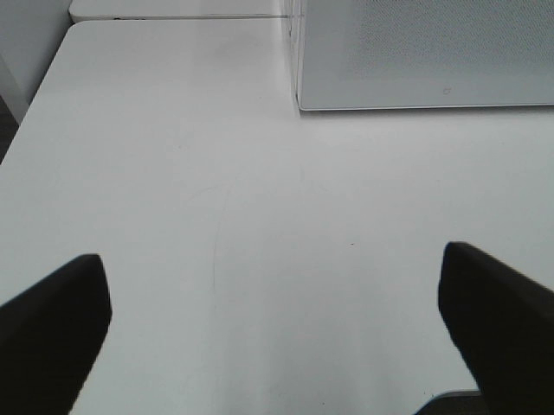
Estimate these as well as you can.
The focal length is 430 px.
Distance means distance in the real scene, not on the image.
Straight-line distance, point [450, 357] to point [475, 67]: 324mm.
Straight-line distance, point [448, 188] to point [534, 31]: 192mm.
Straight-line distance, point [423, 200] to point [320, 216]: 113mm.
